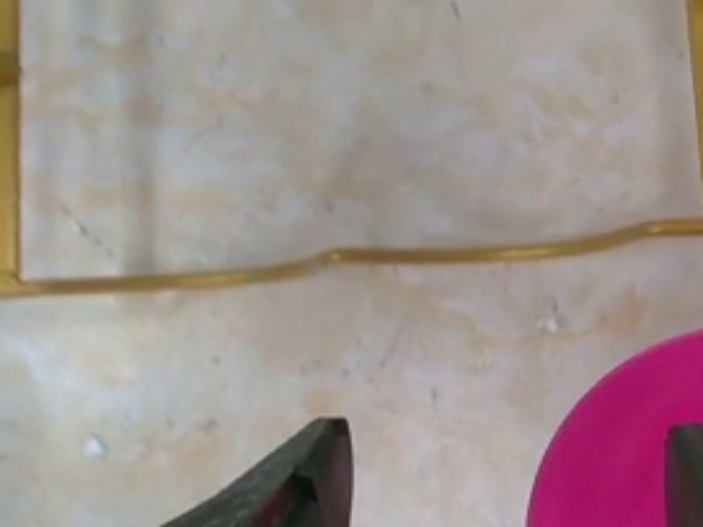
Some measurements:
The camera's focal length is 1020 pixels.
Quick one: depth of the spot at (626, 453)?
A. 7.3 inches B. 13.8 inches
A
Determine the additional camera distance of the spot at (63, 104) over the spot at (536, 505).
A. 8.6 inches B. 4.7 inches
A
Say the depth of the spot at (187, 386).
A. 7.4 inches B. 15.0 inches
B
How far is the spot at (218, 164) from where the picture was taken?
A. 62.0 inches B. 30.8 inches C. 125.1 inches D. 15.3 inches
D
